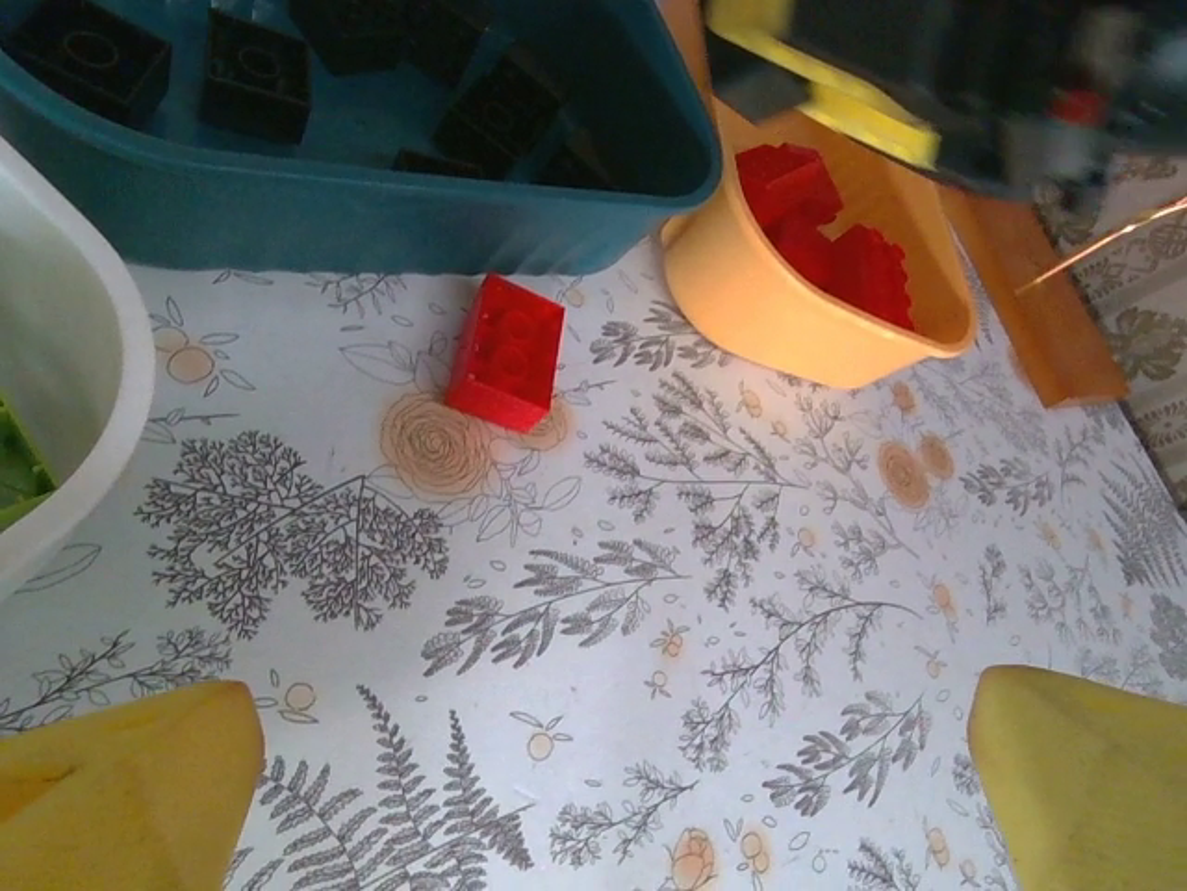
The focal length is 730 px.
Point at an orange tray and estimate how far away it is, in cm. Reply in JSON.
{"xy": [779, 279], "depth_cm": 28.8}
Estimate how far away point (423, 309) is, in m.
0.27
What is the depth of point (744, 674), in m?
0.28
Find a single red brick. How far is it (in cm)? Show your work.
Location: (505, 351)
Edge pixels: (489, 424), (529, 290)
Span in the image = √((529 - 489)² + (424 - 290)²) = 140 px
Real span ≈ 5.2 cm
Depth = focal length · real span / span in the image = 730 · 5.2 / 140 = 27.1 cm
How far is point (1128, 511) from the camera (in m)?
0.53
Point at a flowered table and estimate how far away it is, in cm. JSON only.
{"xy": [742, 615], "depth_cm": 28.9}
